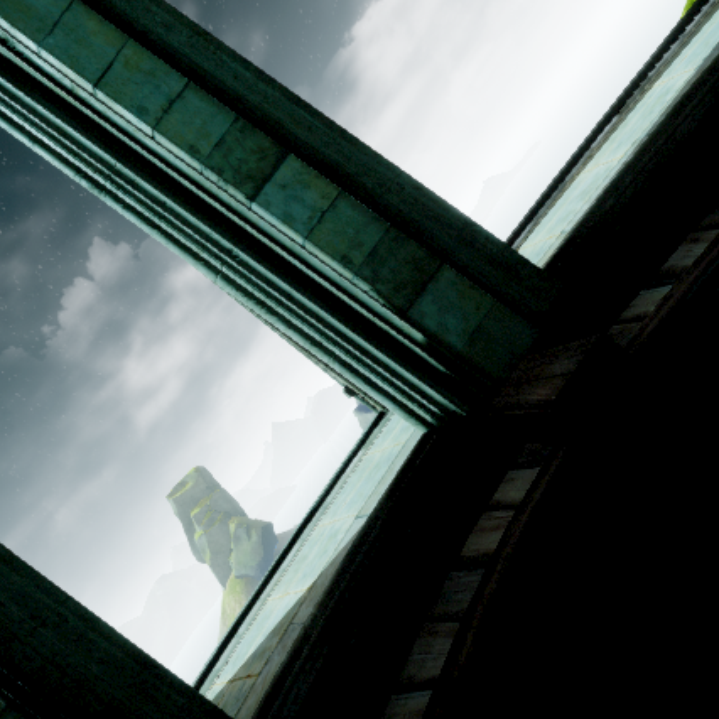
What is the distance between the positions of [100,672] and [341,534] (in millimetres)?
2246

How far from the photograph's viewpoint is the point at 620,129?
5.87m

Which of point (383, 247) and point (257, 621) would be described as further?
point (257, 621)

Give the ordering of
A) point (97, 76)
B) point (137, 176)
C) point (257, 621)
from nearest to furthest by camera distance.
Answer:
point (97, 76)
point (137, 176)
point (257, 621)

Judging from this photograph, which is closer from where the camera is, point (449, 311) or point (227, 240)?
point (449, 311)

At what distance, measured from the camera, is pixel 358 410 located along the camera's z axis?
223ft

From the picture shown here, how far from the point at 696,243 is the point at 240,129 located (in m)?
2.97

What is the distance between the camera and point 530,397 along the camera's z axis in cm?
322

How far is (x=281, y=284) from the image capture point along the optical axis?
3773mm

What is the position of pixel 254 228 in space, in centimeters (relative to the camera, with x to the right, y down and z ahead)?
(-70, -85, 356)

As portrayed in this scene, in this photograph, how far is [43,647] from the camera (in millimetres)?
2387

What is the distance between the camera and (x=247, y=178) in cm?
344

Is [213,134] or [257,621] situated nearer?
[213,134]

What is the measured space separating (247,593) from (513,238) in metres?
64.2

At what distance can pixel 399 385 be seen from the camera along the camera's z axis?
149 inches

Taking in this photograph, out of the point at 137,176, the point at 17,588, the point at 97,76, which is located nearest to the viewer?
the point at 17,588

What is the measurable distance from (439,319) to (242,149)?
5.38 feet

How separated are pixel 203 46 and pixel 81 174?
1214mm

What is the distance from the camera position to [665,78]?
5.46 m

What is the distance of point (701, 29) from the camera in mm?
5556

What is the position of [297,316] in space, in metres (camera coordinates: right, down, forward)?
(-0.44, -0.29, 3.78)

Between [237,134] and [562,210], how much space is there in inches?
137

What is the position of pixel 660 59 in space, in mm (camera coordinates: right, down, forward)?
(3301, -3291, 6666)
